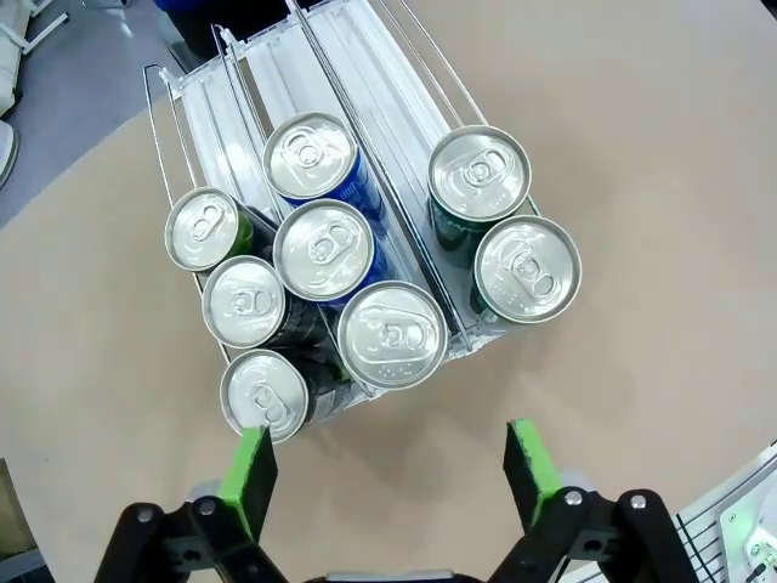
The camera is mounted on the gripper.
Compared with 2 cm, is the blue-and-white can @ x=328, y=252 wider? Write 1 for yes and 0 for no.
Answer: 1
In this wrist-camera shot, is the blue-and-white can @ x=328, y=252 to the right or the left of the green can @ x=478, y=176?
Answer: left
